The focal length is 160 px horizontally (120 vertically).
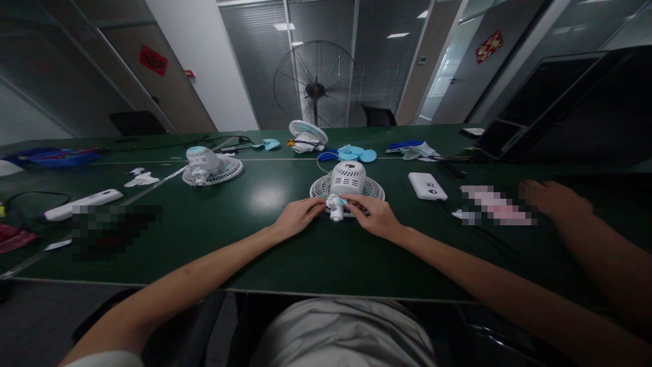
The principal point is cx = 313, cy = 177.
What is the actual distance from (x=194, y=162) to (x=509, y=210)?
97.1 cm

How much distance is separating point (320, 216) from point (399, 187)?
11.79 inches

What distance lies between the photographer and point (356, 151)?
73.0cm

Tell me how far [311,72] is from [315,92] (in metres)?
0.19

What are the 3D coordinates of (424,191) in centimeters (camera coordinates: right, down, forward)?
(33.0, 5.6, 47.0)

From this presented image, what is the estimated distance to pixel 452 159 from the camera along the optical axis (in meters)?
0.69

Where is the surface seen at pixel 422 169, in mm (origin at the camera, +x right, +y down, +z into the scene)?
(434, -38, 629)

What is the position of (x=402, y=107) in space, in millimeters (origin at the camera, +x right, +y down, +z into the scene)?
(1570, -1633, 2785)

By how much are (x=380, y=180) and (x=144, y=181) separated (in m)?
0.94

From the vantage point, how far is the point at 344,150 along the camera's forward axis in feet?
2.44

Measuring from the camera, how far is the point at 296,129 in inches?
30.72

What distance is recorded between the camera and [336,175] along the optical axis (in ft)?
1.29

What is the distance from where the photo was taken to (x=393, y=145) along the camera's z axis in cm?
78.8

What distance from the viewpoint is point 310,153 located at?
0.82 metres

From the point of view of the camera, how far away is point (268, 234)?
0.32 metres

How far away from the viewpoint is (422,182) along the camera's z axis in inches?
19.85
